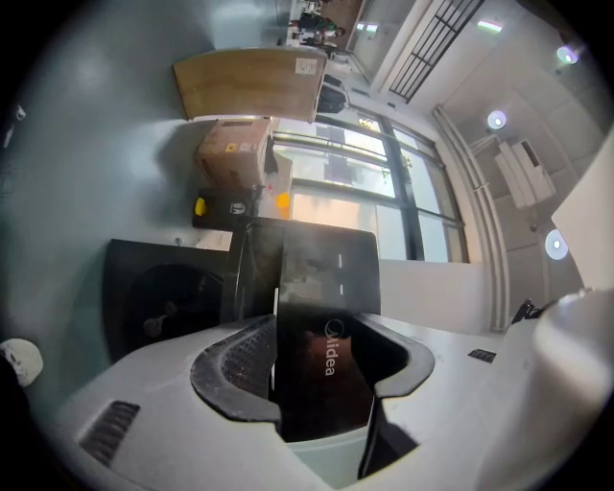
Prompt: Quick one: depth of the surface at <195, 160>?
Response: It's 75.6 cm away.

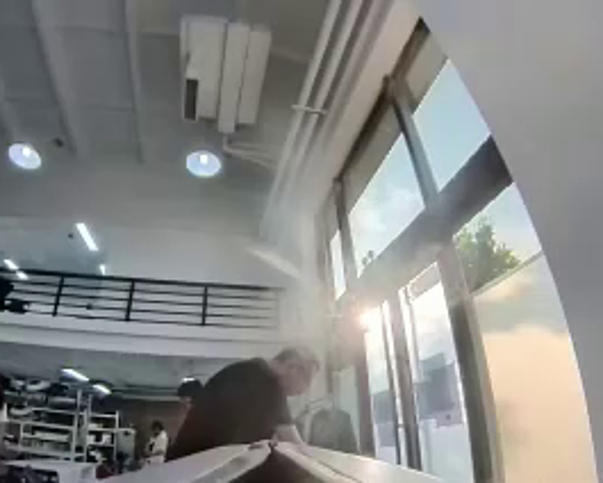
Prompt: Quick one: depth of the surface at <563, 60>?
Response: It's 125.9 cm away.

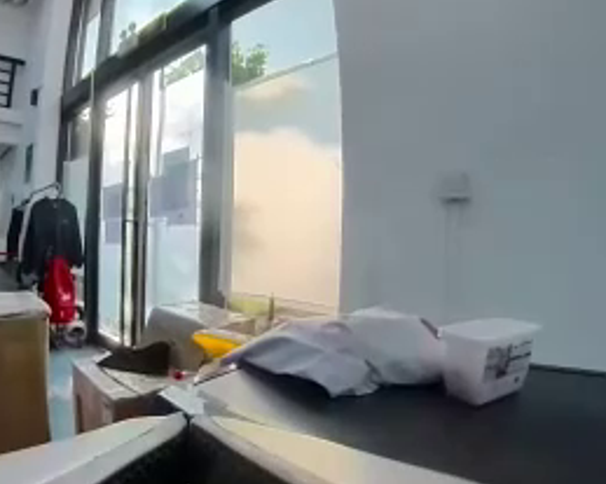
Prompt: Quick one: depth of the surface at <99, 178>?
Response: It's 279.6 cm away.

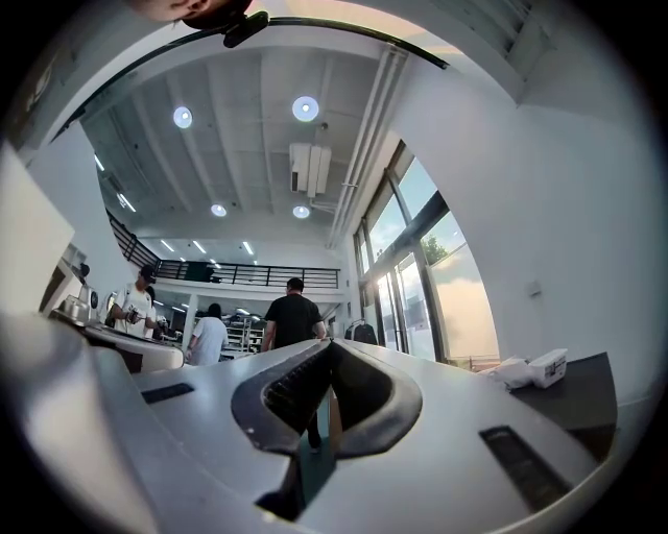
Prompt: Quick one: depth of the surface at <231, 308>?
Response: It's 529.7 cm away.

